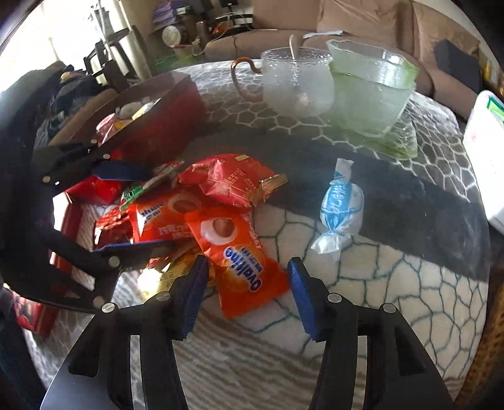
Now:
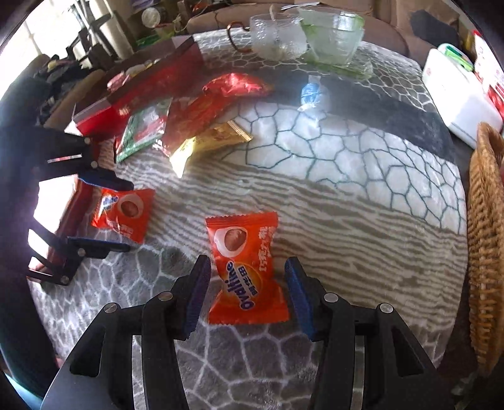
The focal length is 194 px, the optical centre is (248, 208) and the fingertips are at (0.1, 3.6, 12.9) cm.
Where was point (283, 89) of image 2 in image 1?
[299, 179]
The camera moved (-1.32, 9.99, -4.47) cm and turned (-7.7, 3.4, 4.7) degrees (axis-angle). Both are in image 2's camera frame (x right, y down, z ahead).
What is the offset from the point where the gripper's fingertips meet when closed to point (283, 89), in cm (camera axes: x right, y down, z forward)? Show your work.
Match in image 1: (299, 179)
Lens distortion: too large to triangulate
Depth ≈ 21.1 cm
Right of the camera ≈ 4.6 cm
Down from the camera ≈ -15.3 cm
Offset = (right, down, depth) - fingertips = (4.6, -15.3, 21.1) - (0.1, 3.6, 12.9) = (4.5, -18.9, 8.2) cm
Between the fingers? no
